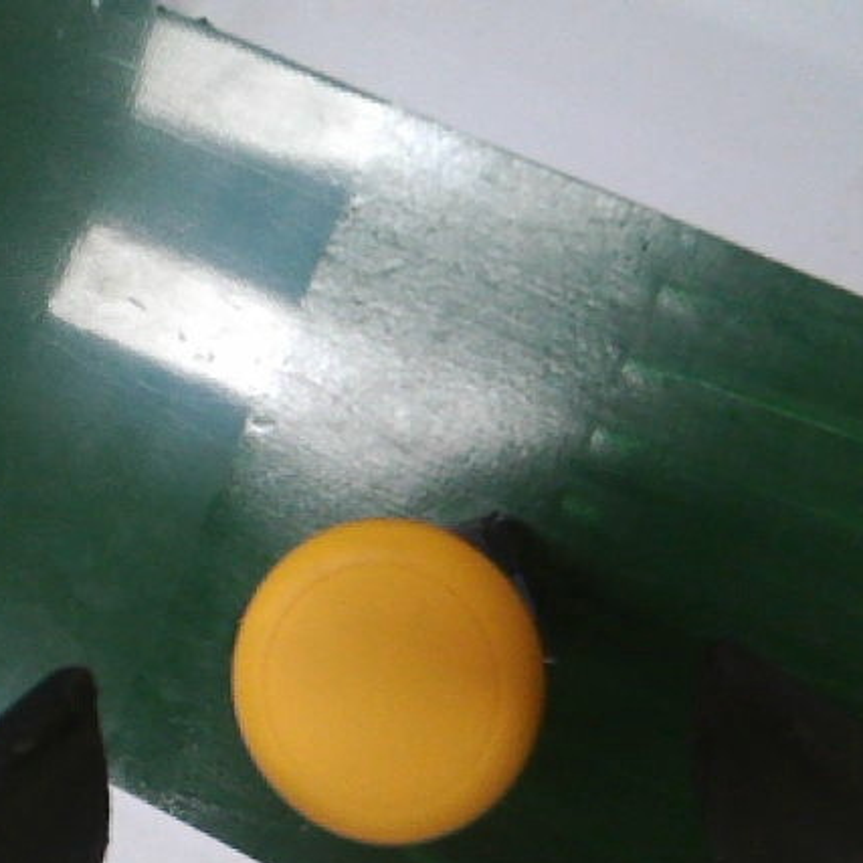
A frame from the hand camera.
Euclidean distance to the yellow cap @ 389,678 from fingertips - 0.016 meters
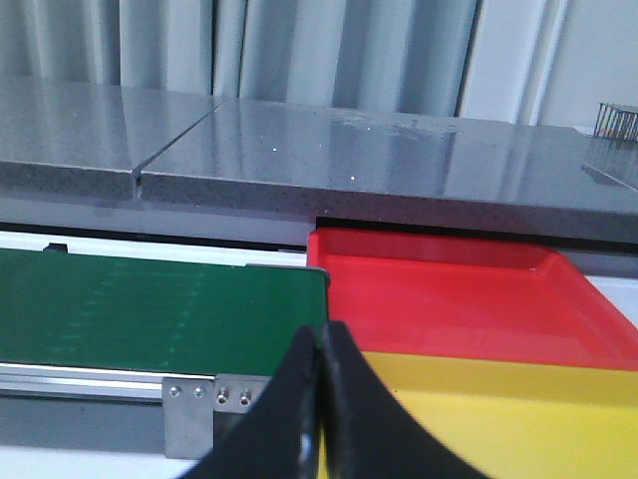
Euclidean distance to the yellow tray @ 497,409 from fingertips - 0.345 meters
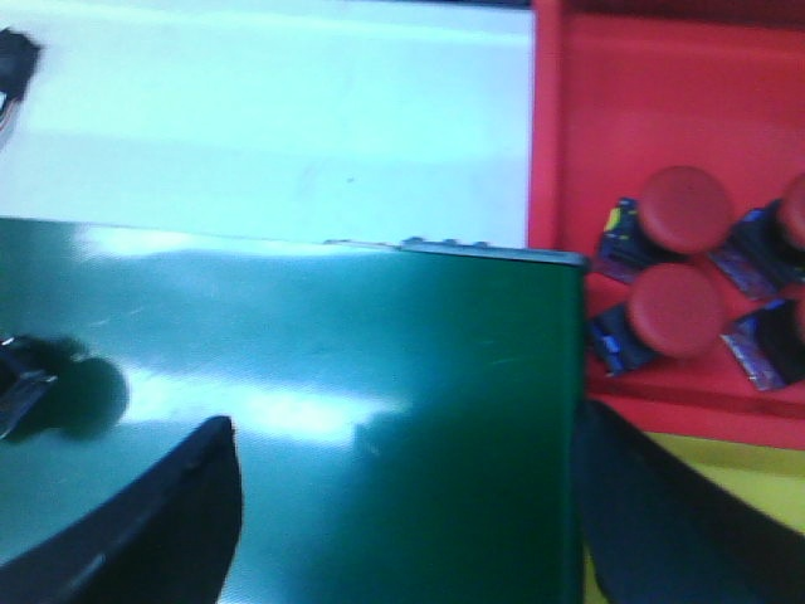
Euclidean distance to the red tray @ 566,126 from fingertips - 0.275 meters
